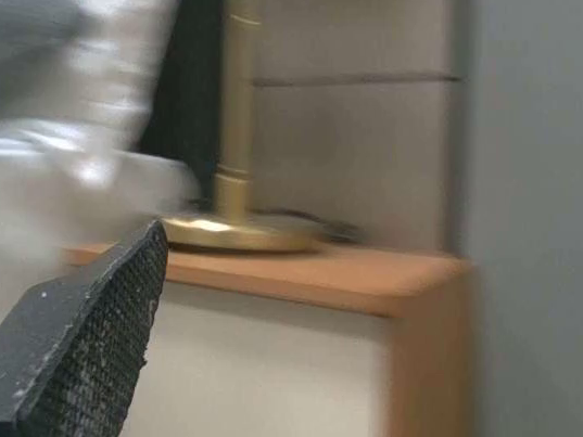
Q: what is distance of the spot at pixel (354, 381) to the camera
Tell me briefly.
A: It's roughly 45.6 cm from the lens.
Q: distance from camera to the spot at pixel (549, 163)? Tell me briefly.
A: 64.1 cm from the camera.
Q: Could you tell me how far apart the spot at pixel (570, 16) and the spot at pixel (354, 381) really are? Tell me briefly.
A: Roughly 42.4 cm in a straight line.
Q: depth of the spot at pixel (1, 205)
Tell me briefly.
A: About 54.9 cm.
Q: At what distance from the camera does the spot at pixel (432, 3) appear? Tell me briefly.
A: 68.0 cm from the camera.
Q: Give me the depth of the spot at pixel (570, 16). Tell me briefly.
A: Maybe 59.9 cm.
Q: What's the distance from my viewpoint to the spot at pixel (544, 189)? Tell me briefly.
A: 65.0 cm.
